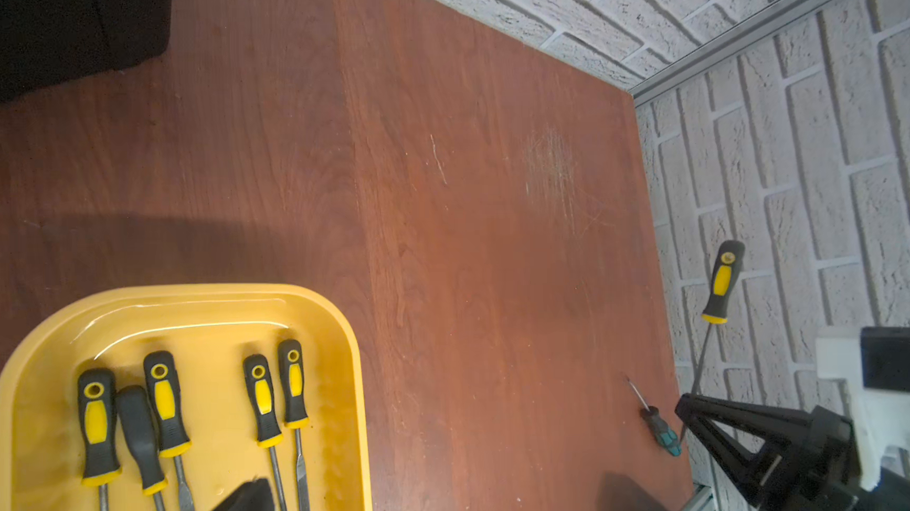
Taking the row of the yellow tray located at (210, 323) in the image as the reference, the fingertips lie below it.
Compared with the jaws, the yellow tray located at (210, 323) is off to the left.
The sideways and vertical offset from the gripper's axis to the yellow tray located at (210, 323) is 0.162 meters left and 0.046 meters down.
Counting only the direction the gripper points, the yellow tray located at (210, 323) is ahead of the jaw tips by 0.150 meters.
